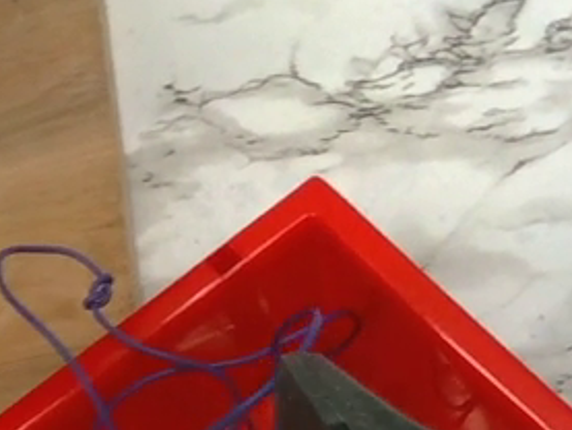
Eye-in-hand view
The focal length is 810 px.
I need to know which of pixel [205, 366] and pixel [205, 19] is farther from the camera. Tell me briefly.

Pixel [205, 19] is the more distant one.

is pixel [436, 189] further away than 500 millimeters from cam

no

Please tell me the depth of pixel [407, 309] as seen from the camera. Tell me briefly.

It's roughly 200 millimeters from the lens.

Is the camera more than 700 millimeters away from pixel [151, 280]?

no

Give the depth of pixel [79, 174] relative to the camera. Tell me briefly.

The camera is 314 millimeters from pixel [79, 174].

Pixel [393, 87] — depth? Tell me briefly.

I'd estimate 332 millimeters.

